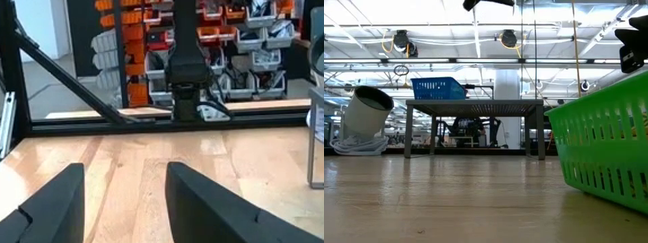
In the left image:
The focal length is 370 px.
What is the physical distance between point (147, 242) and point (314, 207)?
215 millimetres

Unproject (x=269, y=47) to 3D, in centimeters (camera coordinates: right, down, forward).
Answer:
(61.1, -43.9, 229.2)

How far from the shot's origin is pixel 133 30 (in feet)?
8.43

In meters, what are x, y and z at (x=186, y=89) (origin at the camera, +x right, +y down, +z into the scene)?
(0.046, -0.064, 0.760)

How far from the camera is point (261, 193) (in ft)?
1.74

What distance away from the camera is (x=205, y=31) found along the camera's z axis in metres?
2.30

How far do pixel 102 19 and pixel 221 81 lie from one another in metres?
0.99

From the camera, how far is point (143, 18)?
2484mm

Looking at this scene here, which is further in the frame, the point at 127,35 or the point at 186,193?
the point at 127,35

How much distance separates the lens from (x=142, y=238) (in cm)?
43.5

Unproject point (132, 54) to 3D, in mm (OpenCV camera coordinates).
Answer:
(-221, -485, 2655)

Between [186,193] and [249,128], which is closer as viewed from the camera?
[186,193]

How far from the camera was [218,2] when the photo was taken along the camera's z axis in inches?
88.55

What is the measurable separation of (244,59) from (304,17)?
1.288 feet

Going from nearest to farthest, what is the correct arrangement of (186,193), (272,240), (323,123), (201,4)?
1. (272,240)
2. (186,193)
3. (323,123)
4. (201,4)

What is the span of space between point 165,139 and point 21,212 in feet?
2.20

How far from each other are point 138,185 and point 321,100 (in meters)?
0.27

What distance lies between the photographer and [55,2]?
15.002 feet

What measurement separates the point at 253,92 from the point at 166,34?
0.67m

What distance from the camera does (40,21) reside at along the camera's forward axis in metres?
4.55

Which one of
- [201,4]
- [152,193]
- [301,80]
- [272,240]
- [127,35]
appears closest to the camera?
[272,240]

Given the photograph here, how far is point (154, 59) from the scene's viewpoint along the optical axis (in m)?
2.53
